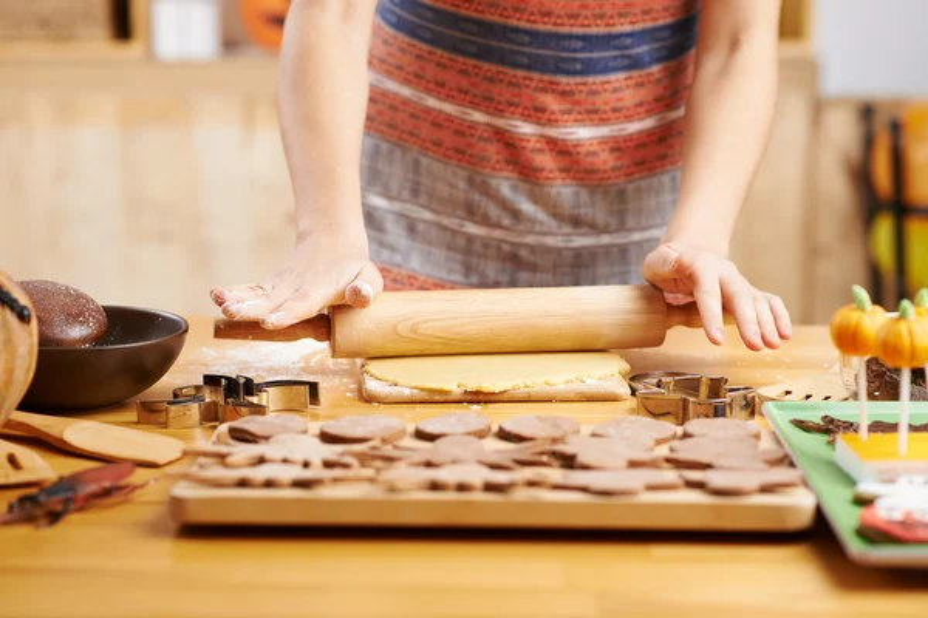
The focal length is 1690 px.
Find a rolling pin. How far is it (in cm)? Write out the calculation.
Location: (483, 322)
Opposite edges: (214, 331), (696, 312)
Size in the image = √((696 − 214)² + (331 − 312)²) = 482 px
True size ≈ 38.5 cm
Depth = focal length × true size ÷ size in the image = 1690 × 38.5 ÷ 482 = 135.0 cm
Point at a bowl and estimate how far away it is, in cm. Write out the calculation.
Location: (109, 362)
Opposite edges: (19, 405), (187, 325)
Size in the image = √((187 − 19)² + (405 − 325)²) = 186 px
True size ≈ 13.3 cm
Depth = focal length × true size ÷ size in the image = 1690 × 13.3 ÷ 186 = 120.8 cm
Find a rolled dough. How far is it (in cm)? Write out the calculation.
Location: (497, 371)
Opposite edges: (364, 371), (627, 368)
Size in the image = √((627 − 364)² + (371 − 368)²) = 263 px
True size ≈ 20.2 cm
Depth = focal length × true size ÷ size in the image = 1690 × 20.2 ÷ 263 = 129.8 cm
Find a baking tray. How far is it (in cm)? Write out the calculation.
Location: (491, 507)
Opposite edges: (170, 507), (811, 512)
Size in the image = √((811 − 170)² + (512 − 507)²) = 641 px
True size ≈ 37.3 cm
Depth = focal length × true size ÷ size in the image = 1690 × 37.3 ÷ 641 = 98.3 cm
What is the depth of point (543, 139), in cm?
167.6
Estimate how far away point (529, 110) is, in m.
1.664
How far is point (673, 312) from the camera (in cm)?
138.0
